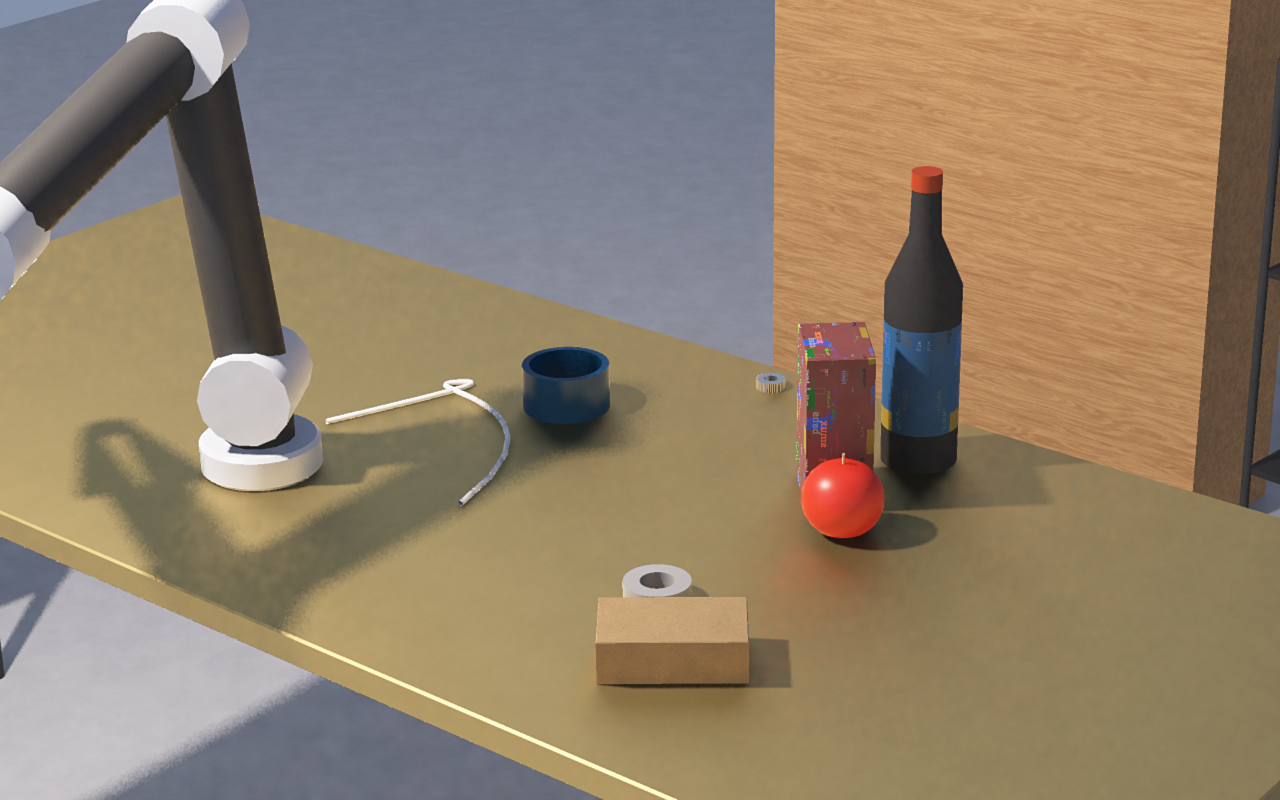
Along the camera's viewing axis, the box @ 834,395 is 8.2 ft out.
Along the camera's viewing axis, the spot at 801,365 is 8.3 ft out.
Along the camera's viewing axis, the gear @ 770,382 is 9.2 ft out.
